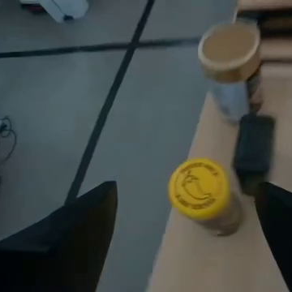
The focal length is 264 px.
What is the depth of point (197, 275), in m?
0.275
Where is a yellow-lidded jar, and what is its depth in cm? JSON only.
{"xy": [205, 194], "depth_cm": 20.0}
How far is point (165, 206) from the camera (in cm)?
129.1
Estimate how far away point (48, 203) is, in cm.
155.8
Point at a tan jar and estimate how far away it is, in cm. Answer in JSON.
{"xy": [230, 58], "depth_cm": 24.8}
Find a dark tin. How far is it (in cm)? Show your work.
Position in the image: (255, 148)
Opposite edges: (234, 151), (272, 157)
Size in the image = √((272 - 234)² + (157 - 151)²) = 38 px
Physical size ≈ 3.2 cm
Depth = focal length × physical size / size in the image = 264 × 3.2 / 38 = 22.2 cm
